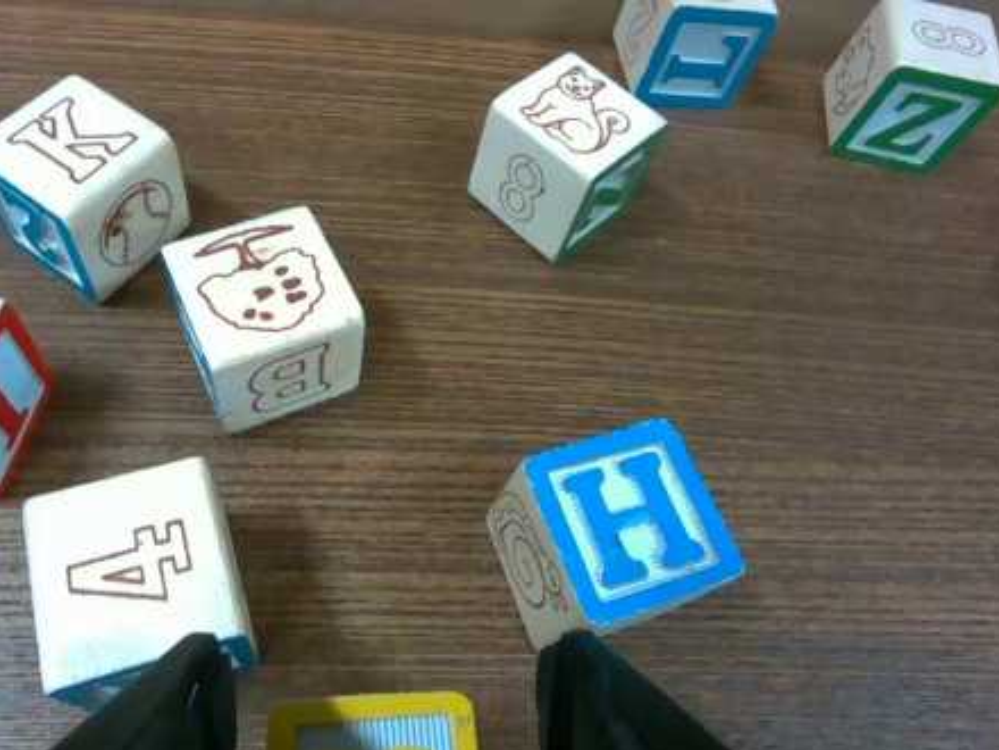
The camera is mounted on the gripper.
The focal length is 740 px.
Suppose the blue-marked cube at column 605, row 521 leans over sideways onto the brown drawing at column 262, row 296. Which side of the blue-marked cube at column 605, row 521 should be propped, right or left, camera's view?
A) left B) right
A
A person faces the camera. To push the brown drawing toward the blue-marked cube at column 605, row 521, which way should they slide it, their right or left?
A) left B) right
A
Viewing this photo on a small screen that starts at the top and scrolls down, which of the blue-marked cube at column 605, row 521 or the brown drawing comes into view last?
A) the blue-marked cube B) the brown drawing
A
